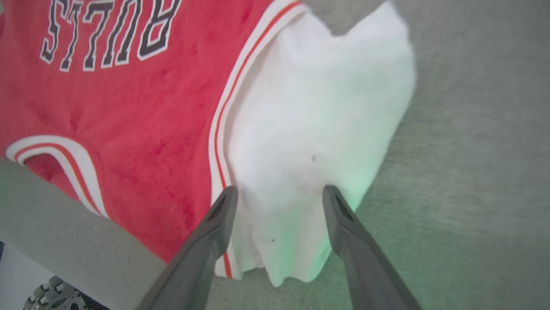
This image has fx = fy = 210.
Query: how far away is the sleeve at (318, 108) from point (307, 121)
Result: ~8 mm
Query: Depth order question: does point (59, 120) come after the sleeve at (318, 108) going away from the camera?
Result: Yes.
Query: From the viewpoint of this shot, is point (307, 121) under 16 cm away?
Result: Yes.
